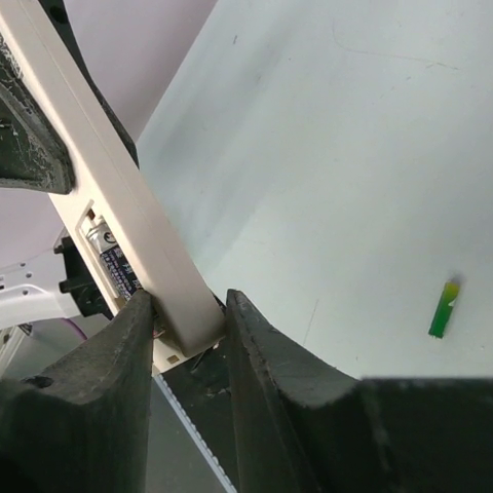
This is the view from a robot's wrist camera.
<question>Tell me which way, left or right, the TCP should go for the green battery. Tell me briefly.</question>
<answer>Looks like right.</answer>
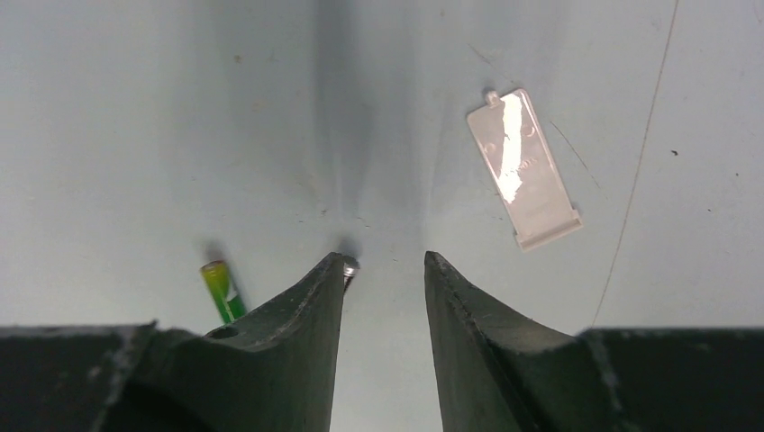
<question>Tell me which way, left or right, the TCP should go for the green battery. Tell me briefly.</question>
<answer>Looks like left.</answer>
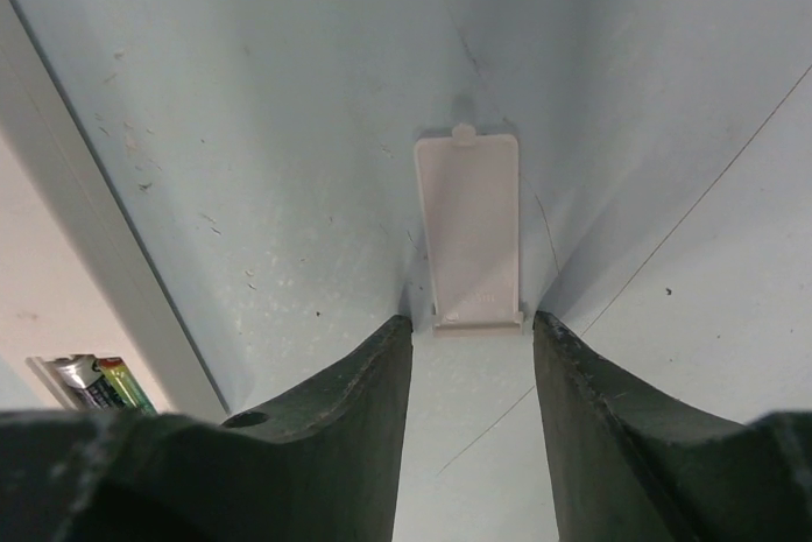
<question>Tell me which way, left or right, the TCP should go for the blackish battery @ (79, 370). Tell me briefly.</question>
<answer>Looks like left.</answer>
